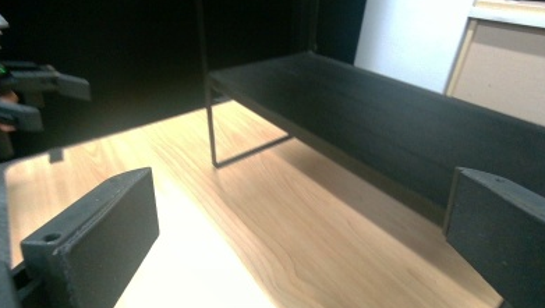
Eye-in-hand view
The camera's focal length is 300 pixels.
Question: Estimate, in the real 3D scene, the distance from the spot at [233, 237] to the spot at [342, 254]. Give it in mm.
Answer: 165

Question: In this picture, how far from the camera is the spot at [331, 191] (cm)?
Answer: 55.7

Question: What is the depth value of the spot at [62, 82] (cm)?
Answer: 46.5

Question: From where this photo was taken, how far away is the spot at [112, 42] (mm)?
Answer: 830

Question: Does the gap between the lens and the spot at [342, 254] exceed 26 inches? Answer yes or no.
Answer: no

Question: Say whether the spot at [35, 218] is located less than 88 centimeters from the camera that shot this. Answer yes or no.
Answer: yes

